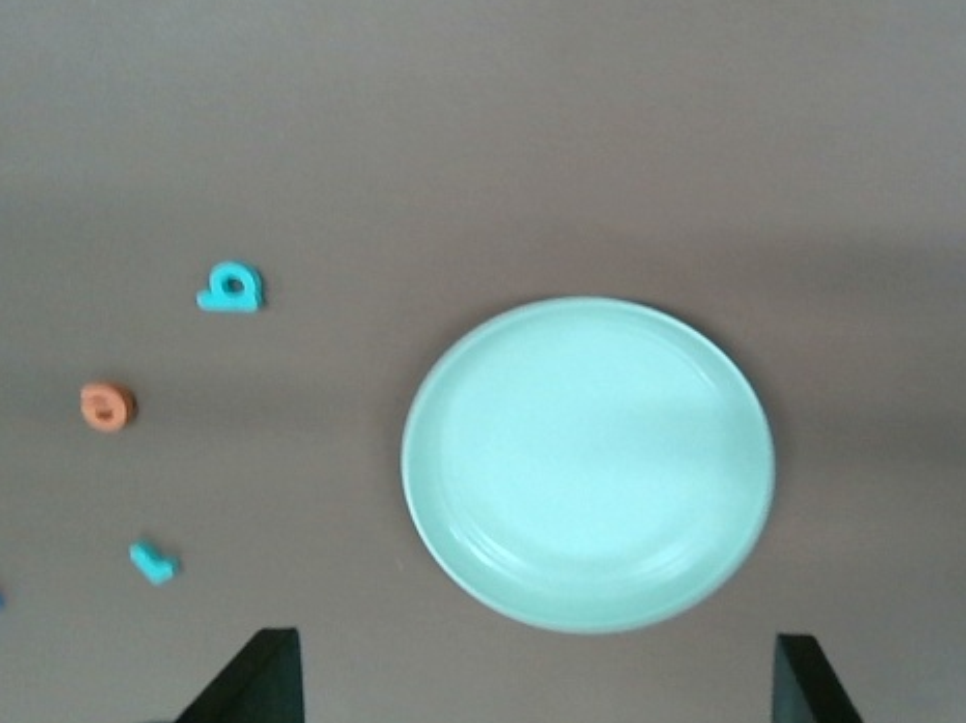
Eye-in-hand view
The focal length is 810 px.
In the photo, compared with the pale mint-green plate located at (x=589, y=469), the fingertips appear lower.
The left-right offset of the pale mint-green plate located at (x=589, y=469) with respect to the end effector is 1 centimeter right.
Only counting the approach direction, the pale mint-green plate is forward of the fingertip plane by 29 centimeters.
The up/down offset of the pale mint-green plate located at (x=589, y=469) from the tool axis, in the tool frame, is 4 centimeters down.
